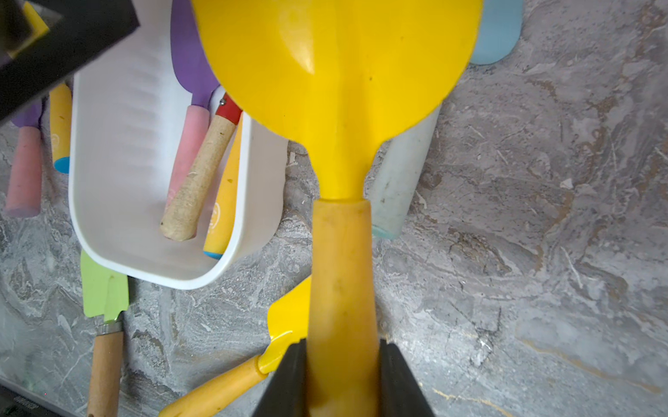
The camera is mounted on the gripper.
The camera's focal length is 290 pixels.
[request] Which of the point at (x=654, y=178) and the point at (x=105, y=305) is at the front, depth-wise? Use a full sentence.
[reply] In the depth comparison of the point at (x=654, y=178) and the point at (x=105, y=305), the closer one is the point at (x=654, y=178).
[request] Is the point at (x=33, y=243) out past 11 inches from the camera? True or false?
[reply] true
[request] Is distance camera to the point at (x=81, y=350) smaller than 24 inches? True or false?
[reply] true
[request] What is the distance between the point at (x=494, y=289) and the point at (x=654, y=178), measured point to point? Use a full sentence.
[reply] A string stretched from the point at (x=494, y=289) to the point at (x=654, y=178) would measure 3.9 inches.
[request] Compute the depth of the point at (x=494, y=289) in camera coordinates. Use a full sentence.
[reply] In this image, the depth of the point at (x=494, y=289) is roughly 7.0 inches.
[request] Do you think the point at (x=530, y=335) or the point at (x=355, y=142) is closer to the camera? Use a full sentence.
[reply] Between the point at (x=530, y=335) and the point at (x=355, y=142), the one more in the foreground is the point at (x=355, y=142).
